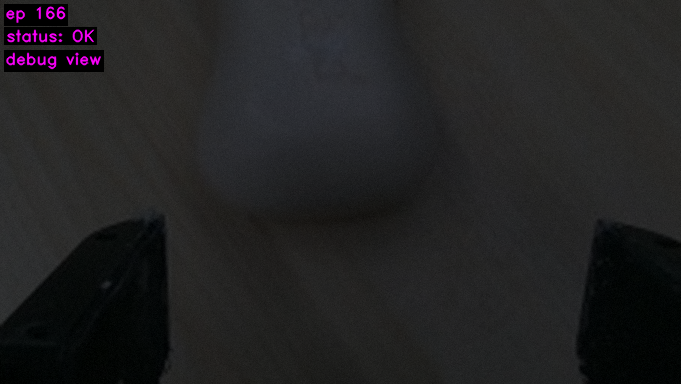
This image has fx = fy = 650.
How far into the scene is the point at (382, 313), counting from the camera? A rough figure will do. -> 15 centimetres
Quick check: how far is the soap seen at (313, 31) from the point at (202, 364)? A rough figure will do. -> 8 centimetres
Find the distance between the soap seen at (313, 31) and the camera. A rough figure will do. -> 14 centimetres
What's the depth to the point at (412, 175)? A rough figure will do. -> 14 centimetres
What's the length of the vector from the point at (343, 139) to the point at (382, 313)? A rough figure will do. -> 4 centimetres
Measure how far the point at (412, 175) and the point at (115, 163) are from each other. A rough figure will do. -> 7 centimetres
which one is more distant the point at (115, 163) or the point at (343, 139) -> The point at (115, 163)
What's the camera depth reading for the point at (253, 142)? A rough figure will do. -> 13 centimetres
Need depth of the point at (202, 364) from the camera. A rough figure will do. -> 14 centimetres
